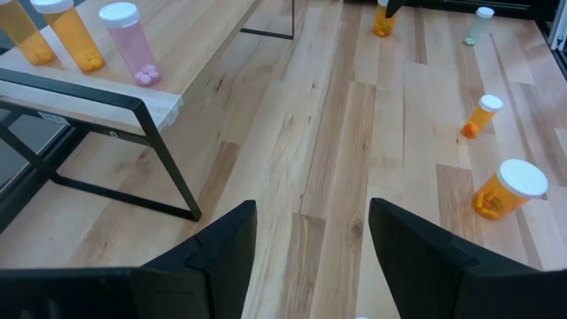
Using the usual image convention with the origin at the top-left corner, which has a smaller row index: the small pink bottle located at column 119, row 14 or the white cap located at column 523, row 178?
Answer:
the small pink bottle
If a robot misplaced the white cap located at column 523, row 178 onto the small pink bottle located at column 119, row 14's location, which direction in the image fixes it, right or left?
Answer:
right
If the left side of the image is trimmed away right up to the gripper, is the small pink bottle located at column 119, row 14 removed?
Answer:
yes
